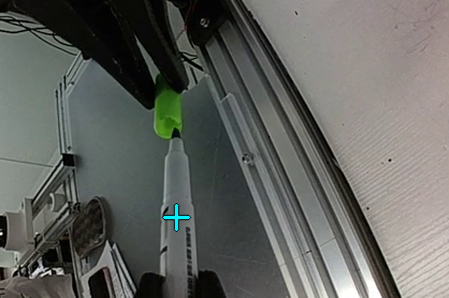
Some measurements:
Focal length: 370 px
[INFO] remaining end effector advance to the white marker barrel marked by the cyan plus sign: 16 mm
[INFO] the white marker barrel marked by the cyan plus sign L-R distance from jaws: left 4 mm
